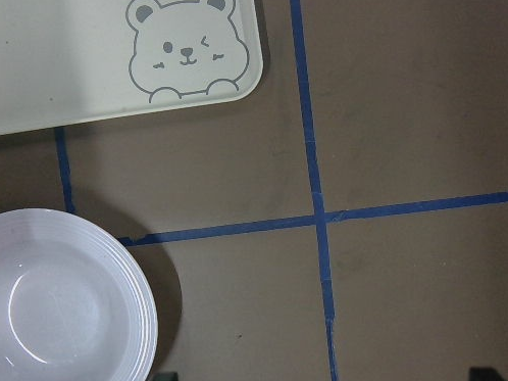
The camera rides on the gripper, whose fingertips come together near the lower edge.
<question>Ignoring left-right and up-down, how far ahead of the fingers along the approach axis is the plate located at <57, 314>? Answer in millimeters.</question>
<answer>312 mm</answer>
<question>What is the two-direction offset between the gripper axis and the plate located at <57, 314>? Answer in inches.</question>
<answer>9.6 in to the left / 3.3 in down</answer>
